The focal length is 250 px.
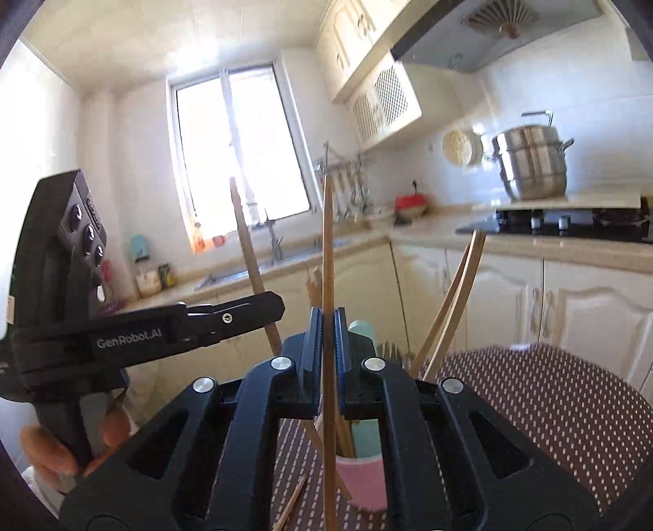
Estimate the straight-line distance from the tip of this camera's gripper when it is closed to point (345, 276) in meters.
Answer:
1.062

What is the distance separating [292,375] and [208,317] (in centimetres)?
5.1

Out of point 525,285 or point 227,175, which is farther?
point 227,175

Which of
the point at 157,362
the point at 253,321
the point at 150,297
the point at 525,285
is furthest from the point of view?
the point at 150,297

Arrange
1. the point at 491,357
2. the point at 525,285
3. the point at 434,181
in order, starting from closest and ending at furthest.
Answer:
the point at 491,357 → the point at 525,285 → the point at 434,181

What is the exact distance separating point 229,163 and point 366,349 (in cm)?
180.0

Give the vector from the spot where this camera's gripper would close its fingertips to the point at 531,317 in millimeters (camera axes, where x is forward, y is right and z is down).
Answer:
(389, 571, 148)

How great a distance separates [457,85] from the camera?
3.409 ft

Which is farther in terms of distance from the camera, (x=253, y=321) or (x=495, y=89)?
(x=495, y=89)

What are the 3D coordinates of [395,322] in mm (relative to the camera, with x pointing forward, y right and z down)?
(1288, 359, 378)

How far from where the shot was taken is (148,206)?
1.354 meters

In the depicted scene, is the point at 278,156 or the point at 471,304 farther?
the point at 278,156

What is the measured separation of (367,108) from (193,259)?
1.520m

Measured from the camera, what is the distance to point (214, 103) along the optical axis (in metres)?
1.541

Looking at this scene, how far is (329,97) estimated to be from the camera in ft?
5.390

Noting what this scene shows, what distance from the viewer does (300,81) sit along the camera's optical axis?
5.227 feet

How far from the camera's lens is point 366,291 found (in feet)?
4.009

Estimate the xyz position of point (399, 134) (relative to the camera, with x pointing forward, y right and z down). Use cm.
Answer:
(135.7, 42.8, -70.6)

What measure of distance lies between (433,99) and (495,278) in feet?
3.142

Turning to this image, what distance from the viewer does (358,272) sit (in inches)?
47.34

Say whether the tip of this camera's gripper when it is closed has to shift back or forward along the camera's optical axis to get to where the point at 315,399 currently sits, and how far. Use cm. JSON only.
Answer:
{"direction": "back", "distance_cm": 6.0}

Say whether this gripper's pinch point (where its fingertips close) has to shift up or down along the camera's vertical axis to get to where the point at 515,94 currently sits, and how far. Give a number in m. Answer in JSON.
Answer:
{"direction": "up", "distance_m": 0.763}

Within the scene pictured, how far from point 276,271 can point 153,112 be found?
1535 mm

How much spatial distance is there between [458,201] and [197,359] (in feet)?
5.611

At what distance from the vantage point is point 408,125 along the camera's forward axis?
1195mm

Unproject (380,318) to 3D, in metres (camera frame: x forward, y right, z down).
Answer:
(1.260, 0.273, 0.348)

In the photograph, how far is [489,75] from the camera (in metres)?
0.822
